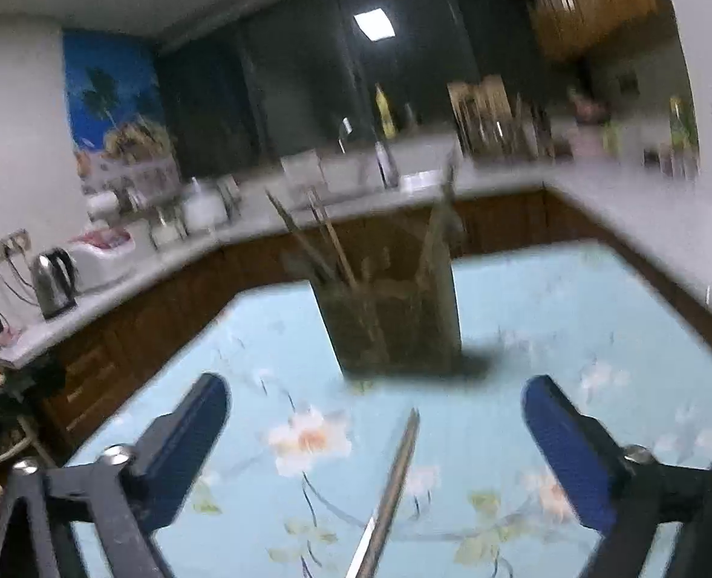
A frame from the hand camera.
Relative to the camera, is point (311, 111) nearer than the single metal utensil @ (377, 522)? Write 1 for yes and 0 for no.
0
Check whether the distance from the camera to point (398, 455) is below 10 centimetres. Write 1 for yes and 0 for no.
0
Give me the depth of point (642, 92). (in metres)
1.028 metres
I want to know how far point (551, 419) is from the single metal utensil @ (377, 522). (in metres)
0.218 metres
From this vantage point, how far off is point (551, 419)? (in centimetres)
8.8 centimetres
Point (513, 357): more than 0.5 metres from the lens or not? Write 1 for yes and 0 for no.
0
